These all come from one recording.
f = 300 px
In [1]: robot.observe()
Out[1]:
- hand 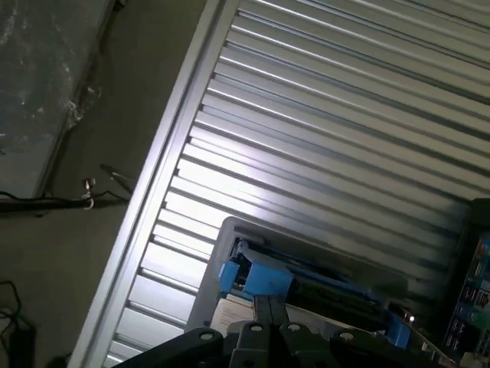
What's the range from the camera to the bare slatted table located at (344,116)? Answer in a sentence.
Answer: The photo places the bare slatted table located at (344,116) at a depth of 34.3cm.
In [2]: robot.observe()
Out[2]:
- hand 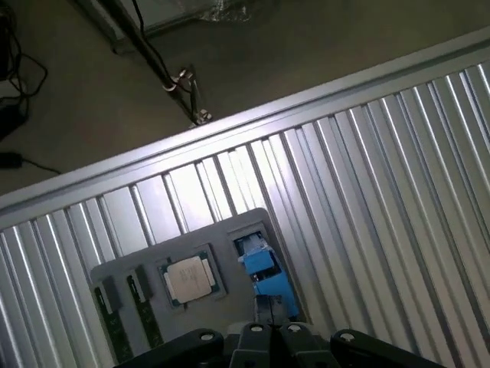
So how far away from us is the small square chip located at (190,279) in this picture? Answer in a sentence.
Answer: The distance from the camera to the small square chip located at (190,279) is 31.1cm.
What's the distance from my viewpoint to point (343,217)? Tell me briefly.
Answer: From the viewpoint of this photo, point (343,217) is 33.5cm away.
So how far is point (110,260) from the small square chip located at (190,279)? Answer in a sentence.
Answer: The direct distance between point (110,260) and the small square chip located at (190,279) works out to 9.7cm.
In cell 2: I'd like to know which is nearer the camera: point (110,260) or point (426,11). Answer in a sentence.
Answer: From the camera's viewpoint, the closer of point (110,260) and point (426,11) is point (110,260).
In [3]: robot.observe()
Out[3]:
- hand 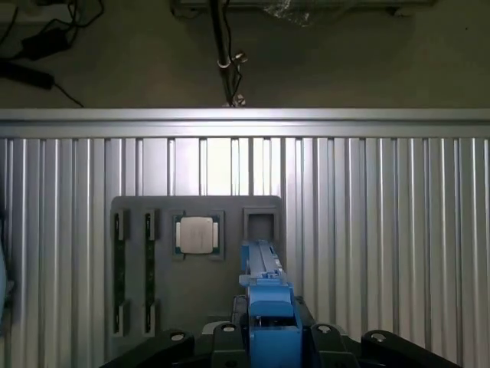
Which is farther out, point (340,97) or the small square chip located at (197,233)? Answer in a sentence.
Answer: Comparing the small square chip located at (197,233) and point (340,97), the more distant object is point (340,97).
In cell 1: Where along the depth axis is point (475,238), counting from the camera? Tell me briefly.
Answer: Along the camera's viewing axis, point (475,238) is 31.3cm out.
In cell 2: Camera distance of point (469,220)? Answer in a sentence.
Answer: The distance from the camera to point (469,220) comes out to 33.4cm.
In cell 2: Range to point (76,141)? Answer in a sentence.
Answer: The distance from the camera to point (76,141) comes out to 118.1cm.
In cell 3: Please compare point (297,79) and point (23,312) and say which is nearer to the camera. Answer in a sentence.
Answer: Comparing how far point (297,79) and point (23,312) are from the camera, the nearer is point (23,312).
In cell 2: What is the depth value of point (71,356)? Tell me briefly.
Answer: Measured from the camera, point (71,356) is 33.0cm away.
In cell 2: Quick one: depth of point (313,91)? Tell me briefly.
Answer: Point (313,91) lies at roughly 34.2cm from the camera.
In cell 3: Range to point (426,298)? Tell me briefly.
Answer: Point (426,298) lies at roughly 37.1cm from the camera.
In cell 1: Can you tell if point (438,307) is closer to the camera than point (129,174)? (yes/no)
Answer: Yes.
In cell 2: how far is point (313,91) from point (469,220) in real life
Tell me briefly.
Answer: The estimated distance from point (313,91) to point (469,220) is 22.7cm.
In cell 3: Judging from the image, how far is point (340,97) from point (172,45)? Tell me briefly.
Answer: The estimated distance from point (172,45) to point (340,97) is 71.8cm.
